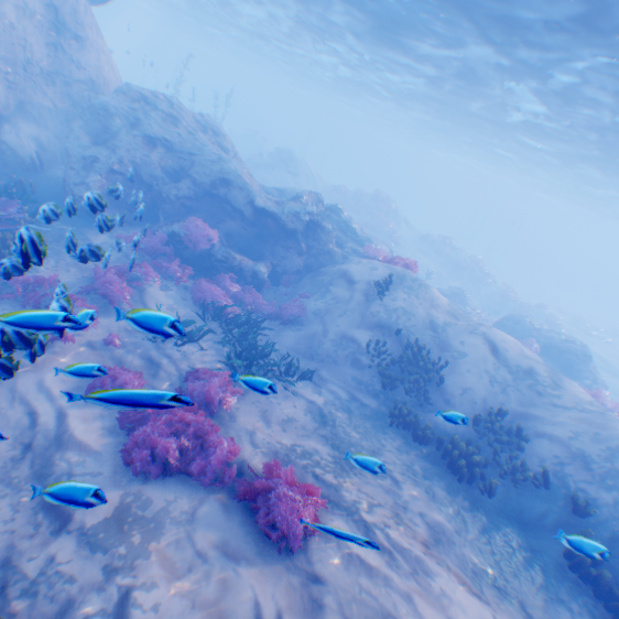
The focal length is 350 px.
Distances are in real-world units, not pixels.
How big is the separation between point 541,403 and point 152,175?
15.9 metres

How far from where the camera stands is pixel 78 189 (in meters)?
12.5

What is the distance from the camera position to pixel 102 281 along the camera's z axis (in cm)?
993

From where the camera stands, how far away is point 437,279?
30658 mm

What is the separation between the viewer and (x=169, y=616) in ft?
14.8

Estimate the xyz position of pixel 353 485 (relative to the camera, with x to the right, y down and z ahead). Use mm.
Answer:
(878, 3584, 7452)

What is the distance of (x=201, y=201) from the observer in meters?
14.8

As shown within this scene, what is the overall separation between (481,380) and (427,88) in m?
23.5

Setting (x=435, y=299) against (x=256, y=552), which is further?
(x=435, y=299)

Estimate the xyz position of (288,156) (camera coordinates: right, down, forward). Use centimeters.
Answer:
(-214, -1492, 3360)

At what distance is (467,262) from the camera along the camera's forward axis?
3402 centimetres

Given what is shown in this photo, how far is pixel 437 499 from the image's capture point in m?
7.98

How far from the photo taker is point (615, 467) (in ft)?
28.4

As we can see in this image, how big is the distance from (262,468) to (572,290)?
8946 centimetres

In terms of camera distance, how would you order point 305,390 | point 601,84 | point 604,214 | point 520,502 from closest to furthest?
1. point 520,502
2. point 305,390
3. point 601,84
4. point 604,214

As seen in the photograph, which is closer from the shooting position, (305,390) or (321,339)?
(305,390)

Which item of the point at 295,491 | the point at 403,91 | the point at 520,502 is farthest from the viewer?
the point at 403,91

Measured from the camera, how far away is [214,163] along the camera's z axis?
14.7 metres

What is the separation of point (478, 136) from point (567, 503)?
115 ft

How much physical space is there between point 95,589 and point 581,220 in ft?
298

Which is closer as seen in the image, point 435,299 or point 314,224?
point 435,299

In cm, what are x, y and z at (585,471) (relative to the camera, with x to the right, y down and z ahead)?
(650, 381, 874)

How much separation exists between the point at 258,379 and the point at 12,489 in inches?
178
